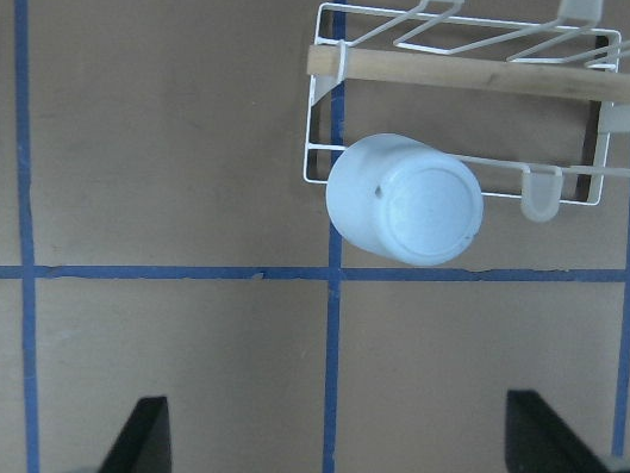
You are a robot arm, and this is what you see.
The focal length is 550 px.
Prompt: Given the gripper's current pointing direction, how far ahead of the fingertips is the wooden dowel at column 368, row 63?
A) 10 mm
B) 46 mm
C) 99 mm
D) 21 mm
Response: C)

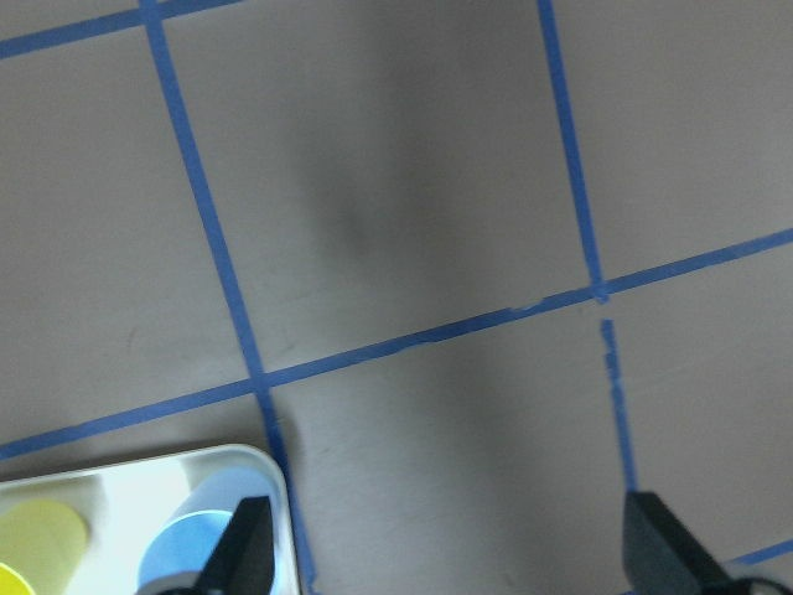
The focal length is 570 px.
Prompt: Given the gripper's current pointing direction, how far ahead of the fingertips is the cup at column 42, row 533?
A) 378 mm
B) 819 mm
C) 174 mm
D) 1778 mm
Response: C)

